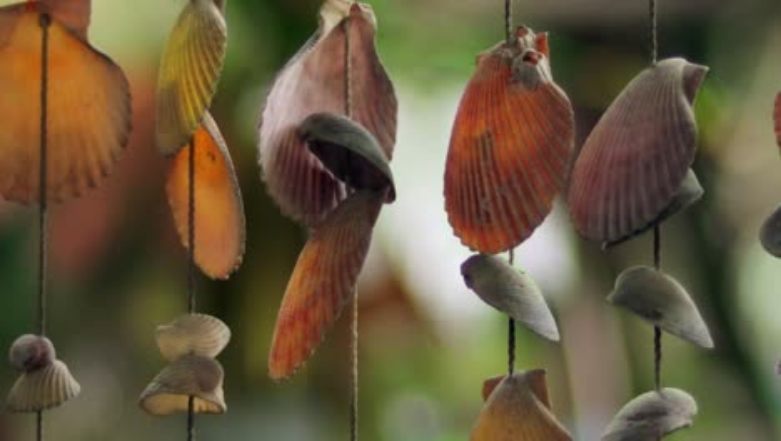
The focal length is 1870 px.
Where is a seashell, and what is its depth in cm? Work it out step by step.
Location: (508, 146)
Endpoints: (486, 253), (529, 29)
Size in the image = sqrt((529 - 486)**2 + (253 - 29)**2) = 228 px
Real size ~ 4.8 cm
Depth = focal length * real size / size in the image = 1870 * 4.8 / 228 = 39.4 cm
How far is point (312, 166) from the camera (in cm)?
40.6
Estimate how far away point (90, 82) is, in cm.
42.0
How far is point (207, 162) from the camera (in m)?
0.419
